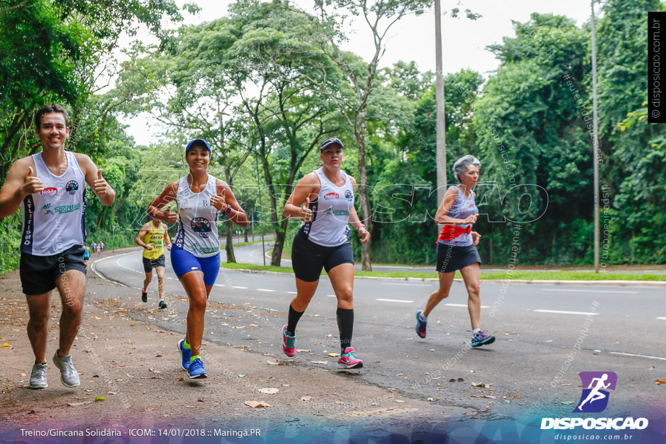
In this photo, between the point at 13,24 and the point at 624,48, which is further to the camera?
the point at 624,48

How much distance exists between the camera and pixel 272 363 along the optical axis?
219 inches

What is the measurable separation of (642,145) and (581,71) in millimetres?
3638

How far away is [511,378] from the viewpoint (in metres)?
5.09

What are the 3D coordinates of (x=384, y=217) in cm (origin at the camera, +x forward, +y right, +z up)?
(691, 60, 5)

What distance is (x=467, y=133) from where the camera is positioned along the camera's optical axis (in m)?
15.9

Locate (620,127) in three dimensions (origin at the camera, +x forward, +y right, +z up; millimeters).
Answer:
(19828, 9524, 3150)

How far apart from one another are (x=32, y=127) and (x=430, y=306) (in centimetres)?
1297

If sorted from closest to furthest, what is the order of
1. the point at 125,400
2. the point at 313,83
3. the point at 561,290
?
the point at 125,400 < the point at 313,83 < the point at 561,290

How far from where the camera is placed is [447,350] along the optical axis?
254 inches

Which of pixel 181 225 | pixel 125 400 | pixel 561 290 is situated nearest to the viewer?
pixel 125 400

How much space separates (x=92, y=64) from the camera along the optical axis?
13.4 meters

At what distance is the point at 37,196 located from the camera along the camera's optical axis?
425cm

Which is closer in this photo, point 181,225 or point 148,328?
point 181,225

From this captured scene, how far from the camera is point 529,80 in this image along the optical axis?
1423 cm

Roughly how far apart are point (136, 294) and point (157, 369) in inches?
373

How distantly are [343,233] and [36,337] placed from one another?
8.59 feet

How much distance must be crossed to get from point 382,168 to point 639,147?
46.1ft

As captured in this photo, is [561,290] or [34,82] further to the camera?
[561,290]

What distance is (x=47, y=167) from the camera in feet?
14.1

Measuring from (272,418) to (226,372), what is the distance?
1.43m

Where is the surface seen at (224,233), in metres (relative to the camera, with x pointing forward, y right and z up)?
(5.95, -1.08, -0.11)

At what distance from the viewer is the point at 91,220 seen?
864 inches
